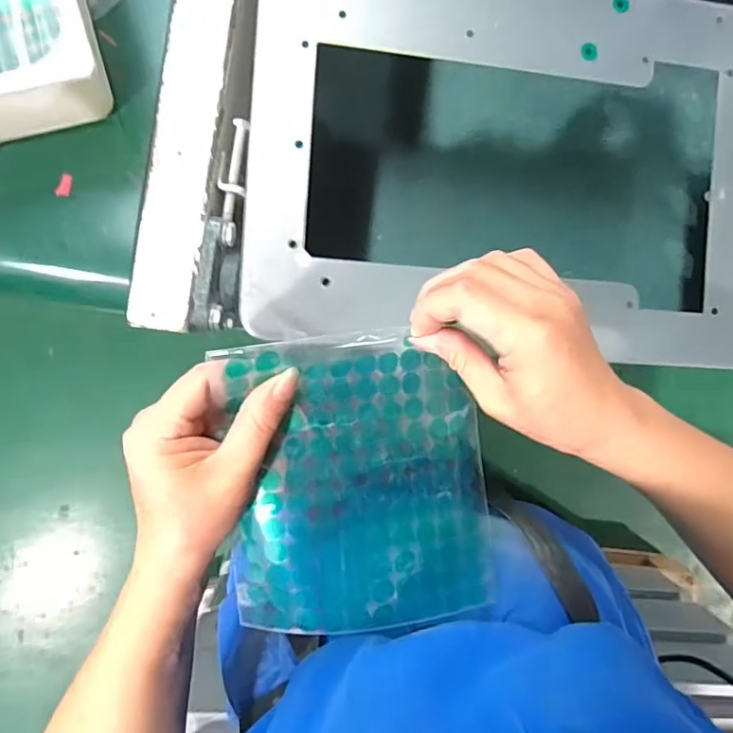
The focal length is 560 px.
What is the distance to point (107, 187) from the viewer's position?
0.441 metres

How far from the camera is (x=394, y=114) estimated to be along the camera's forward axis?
1.490ft

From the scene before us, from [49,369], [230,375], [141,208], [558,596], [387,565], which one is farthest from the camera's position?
[49,369]

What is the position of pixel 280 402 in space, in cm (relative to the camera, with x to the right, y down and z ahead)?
(-3.9, 1.6, 26.2)

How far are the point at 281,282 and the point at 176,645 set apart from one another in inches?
7.65

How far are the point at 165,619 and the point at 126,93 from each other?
0.383m

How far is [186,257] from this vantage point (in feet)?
1.457

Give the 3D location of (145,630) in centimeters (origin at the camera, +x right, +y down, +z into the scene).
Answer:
(-9.8, 11.7, 26.4)

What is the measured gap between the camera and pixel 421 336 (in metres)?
0.278

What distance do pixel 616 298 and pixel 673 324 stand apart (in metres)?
0.046

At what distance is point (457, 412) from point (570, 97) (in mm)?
348

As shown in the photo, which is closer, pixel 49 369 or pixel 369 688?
pixel 369 688

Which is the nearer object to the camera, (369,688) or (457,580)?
(369,688)

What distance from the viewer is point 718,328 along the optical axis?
1.205 ft

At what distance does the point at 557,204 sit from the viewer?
1.573 ft

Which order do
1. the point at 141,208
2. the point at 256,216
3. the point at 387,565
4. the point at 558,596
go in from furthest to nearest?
1. the point at 141,208
2. the point at 558,596
3. the point at 256,216
4. the point at 387,565

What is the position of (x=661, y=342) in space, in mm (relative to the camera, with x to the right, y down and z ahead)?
(199, -17, 365)

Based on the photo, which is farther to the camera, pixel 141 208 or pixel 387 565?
pixel 141 208

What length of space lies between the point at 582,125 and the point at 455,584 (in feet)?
1.330

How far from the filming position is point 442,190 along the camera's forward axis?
1.557 ft

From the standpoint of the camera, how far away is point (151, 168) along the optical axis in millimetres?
440

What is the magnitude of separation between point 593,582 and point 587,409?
21.0 centimetres

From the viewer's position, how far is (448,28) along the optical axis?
1.091 feet
